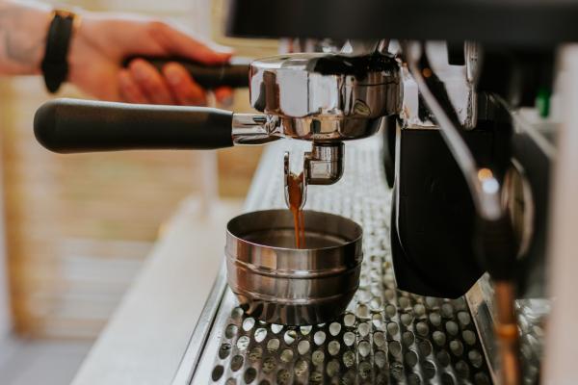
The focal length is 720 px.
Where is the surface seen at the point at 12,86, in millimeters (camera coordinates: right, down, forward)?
(-819, -315, 2117)

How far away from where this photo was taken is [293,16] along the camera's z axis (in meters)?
0.33

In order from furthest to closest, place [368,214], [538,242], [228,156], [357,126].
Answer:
1. [228,156]
2. [368,214]
3. [357,126]
4. [538,242]

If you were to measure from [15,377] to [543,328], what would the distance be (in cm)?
204

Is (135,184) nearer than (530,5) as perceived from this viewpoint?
No

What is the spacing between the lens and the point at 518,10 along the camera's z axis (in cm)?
31

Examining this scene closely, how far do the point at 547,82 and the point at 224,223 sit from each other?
1205mm

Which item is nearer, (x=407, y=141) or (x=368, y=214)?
(x=407, y=141)

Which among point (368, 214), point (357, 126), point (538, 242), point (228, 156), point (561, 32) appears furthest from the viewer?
point (228, 156)

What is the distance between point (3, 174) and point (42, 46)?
4.03 ft

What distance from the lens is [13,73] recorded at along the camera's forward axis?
114 centimetres

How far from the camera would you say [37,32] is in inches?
43.9

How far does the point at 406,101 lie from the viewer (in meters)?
0.54

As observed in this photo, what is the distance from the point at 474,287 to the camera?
612mm

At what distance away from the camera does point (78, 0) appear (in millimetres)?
2059

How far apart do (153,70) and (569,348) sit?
2.37ft

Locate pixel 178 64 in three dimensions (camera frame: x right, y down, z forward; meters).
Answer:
(-0.14, -0.17, 0.93)

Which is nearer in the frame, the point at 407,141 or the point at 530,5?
the point at 530,5

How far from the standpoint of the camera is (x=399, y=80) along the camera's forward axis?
20.4 inches

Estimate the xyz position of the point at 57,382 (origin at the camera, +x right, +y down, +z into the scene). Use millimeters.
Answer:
(-686, 563, 2119)

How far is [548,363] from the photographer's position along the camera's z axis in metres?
0.36

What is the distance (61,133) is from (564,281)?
14.2 inches

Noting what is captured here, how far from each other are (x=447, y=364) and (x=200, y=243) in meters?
0.85
